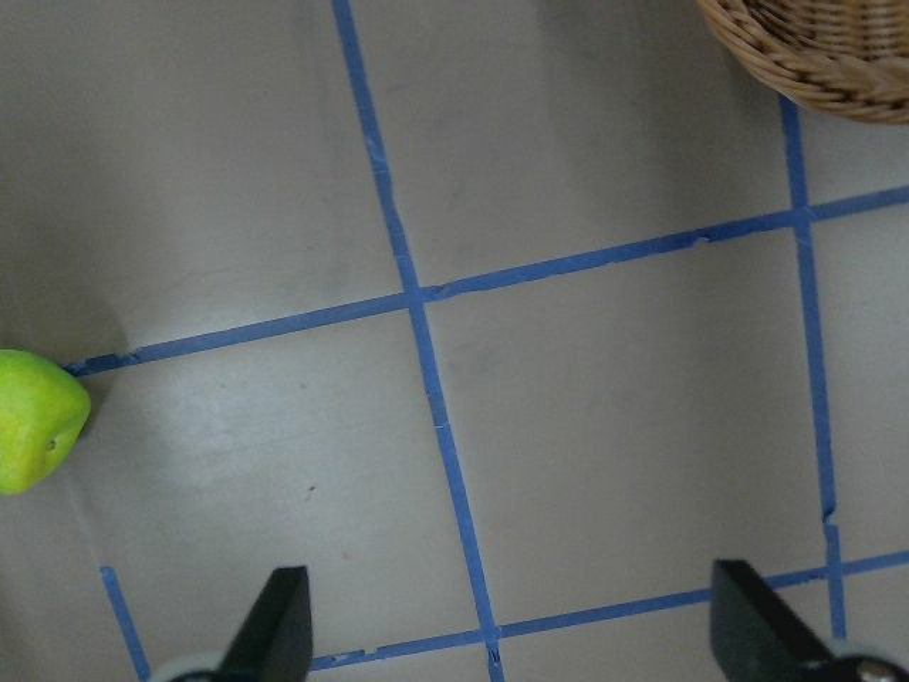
(1) How far the fingers are from the wicker basket @ (834,56)?
Solution: Roughly 35.1 cm.
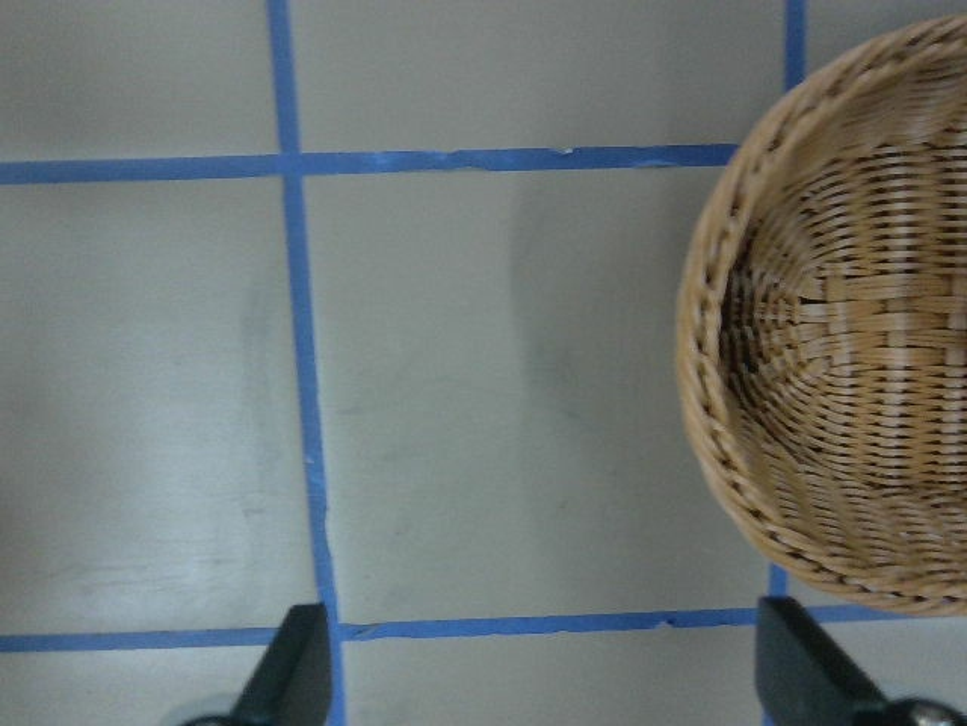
(2) How far the fingers are from the wicker basket @ (824,295)?
Solution: Roughly 24.7 cm.
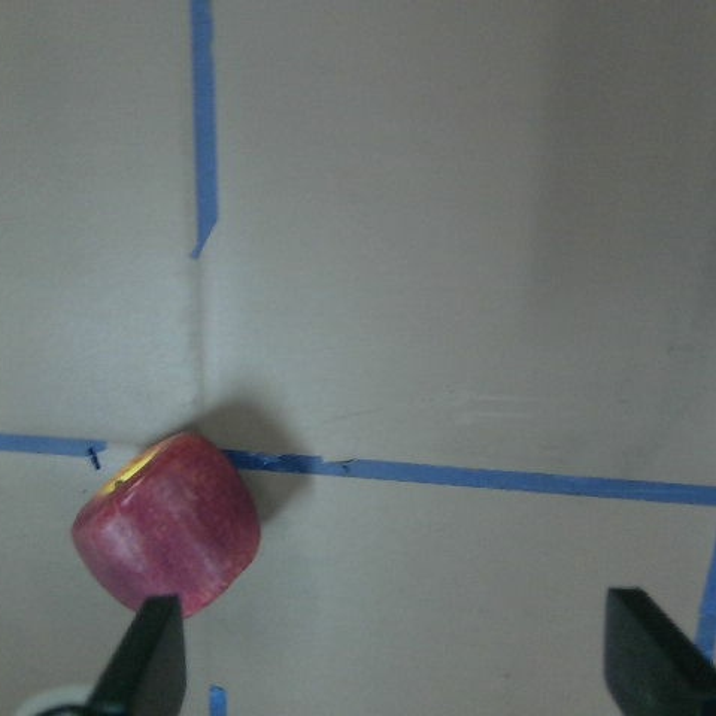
(3) How far the fingers are from the red apple @ (172,528)?
Solution: Roughly 14.6 cm.
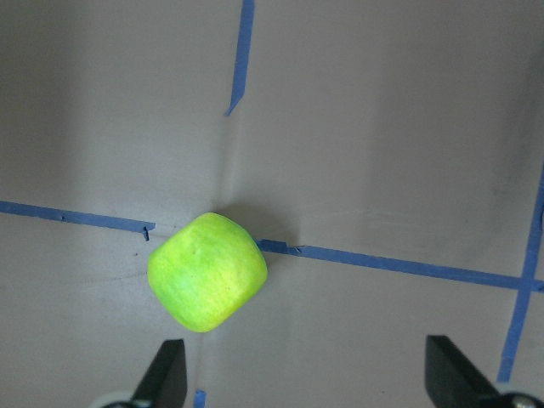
(4) How far the fingers are from the apple @ (206,271)?
Solution: Roughly 11.5 cm.
